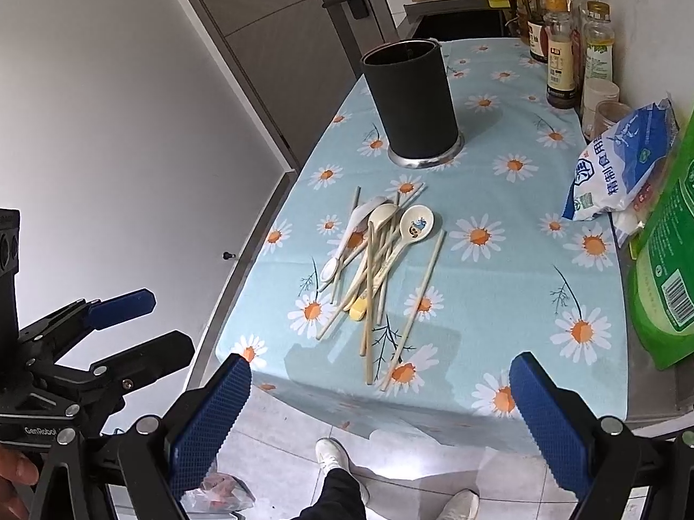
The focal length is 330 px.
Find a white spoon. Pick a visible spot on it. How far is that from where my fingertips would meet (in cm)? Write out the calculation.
Where the fingertips would meet: pixel (381, 357), depth ≈ 12.9 cm
White spoon: pixel (359, 215), depth ≈ 40.7 cm
Forward = object depth − fingertip depth = 40.7 − 12.9 = 27.8 cm
Right of the fingertips ≈ -2.5 cm
Down from the fingertips ≈ -10.1 cm
Distance = √(forward² + right² + down²) = √(27.8² + (-2.5)² + (-10.1)²) = 29.7 cm
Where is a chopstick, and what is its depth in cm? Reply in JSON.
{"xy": [439, 239], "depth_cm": 37.2}
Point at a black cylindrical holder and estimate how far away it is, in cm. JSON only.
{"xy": [407, 77], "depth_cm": 34.7}
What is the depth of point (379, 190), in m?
0.46
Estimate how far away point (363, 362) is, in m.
0.32
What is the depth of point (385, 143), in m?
0.52
